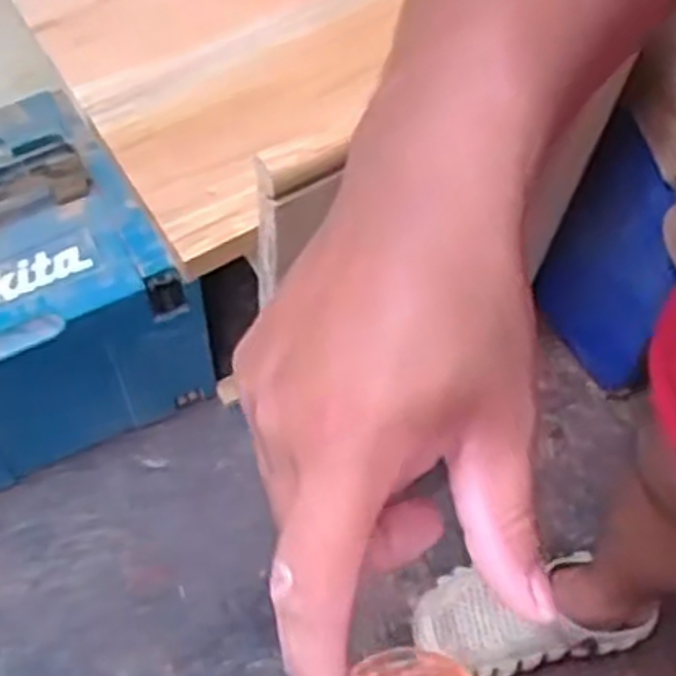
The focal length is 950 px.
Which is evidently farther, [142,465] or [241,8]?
[142,465]

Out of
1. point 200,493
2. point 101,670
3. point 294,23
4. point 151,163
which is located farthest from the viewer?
point 200,493

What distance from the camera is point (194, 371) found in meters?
1.20

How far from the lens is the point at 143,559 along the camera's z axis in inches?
46.03

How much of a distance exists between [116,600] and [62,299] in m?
0.40

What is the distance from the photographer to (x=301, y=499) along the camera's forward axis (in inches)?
9.54

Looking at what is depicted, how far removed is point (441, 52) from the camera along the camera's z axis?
0.945 ft

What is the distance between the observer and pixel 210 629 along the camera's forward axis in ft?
3.69

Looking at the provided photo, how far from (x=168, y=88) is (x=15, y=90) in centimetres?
42.7

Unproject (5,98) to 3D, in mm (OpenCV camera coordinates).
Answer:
(-439, -317, 1235)

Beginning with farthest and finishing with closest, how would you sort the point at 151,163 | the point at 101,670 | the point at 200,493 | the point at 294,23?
the point at 200,493
the point at 101,670
the point at 294,23
the point at 151,163

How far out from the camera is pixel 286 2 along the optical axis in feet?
3.19

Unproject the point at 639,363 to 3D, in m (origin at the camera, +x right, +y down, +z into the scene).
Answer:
(0.375, 0.033, 1.243)

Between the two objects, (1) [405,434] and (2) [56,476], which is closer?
(1) [405,434]

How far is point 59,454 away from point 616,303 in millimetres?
707

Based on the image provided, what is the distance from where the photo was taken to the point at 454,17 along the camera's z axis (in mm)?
296

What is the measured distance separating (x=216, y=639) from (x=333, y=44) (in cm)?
68.2

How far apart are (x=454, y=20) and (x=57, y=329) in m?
0.74

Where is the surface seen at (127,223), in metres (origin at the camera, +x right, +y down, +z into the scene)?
(-0.224, -0.122, 1.002)

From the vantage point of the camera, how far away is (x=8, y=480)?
1182 millimetres

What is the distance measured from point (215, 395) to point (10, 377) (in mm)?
336

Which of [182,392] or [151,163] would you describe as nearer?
[151,163]

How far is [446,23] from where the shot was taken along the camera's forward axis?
29.5cm
